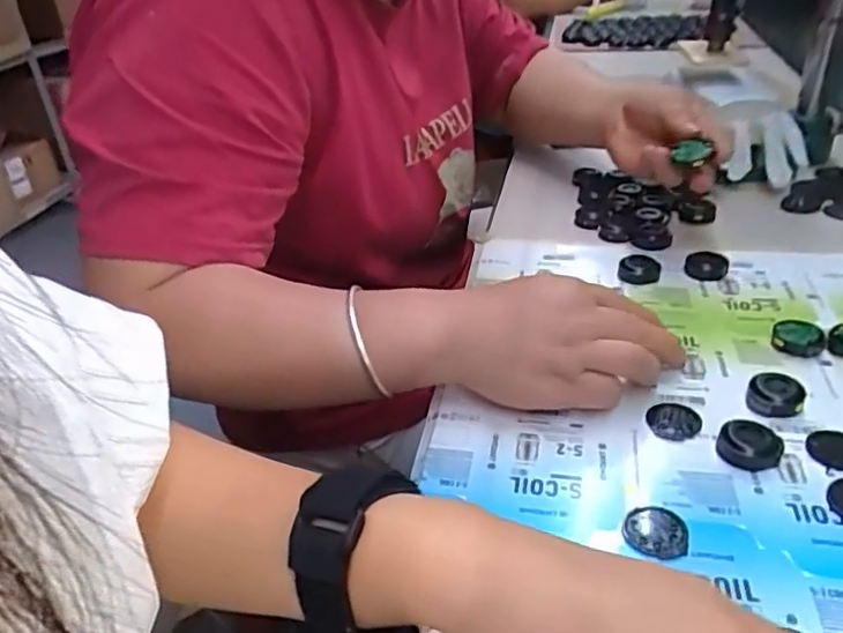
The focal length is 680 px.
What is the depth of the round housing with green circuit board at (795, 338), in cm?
43.8
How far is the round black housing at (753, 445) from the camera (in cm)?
36.1
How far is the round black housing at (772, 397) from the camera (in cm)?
39.2
